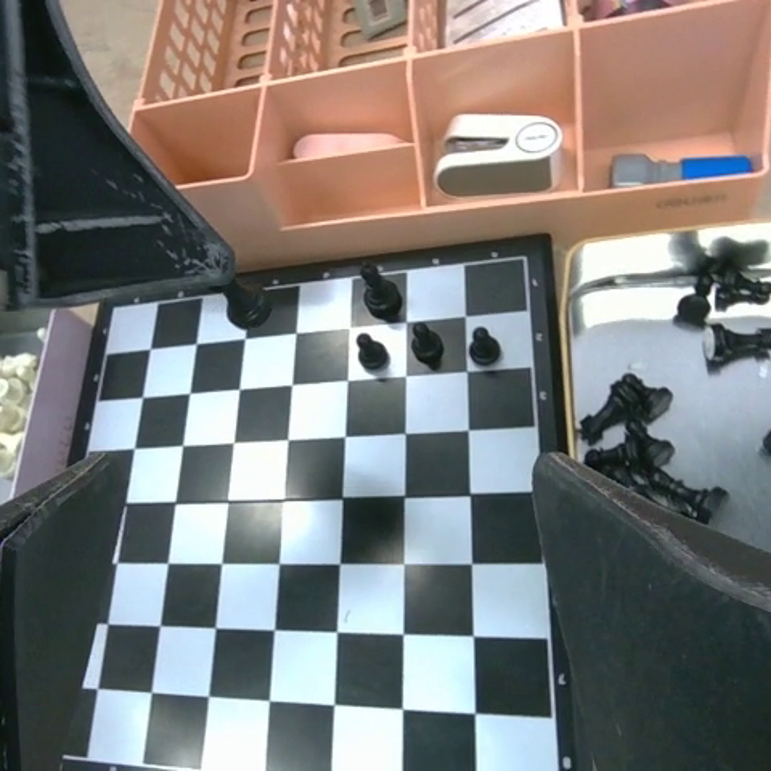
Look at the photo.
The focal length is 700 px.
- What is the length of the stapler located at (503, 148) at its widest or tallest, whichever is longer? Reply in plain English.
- Along its longest axis, the stapler located at (503, 148) measures 59 mm.
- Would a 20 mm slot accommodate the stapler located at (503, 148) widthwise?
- no
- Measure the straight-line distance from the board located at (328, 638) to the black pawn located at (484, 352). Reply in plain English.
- The estimated distance from the black pawn located at (484, 352) to the board located at (328, 638) is 157 mm.
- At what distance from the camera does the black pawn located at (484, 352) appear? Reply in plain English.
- From the lens, the black pawn located at (484, 352) is about 349 mm away.
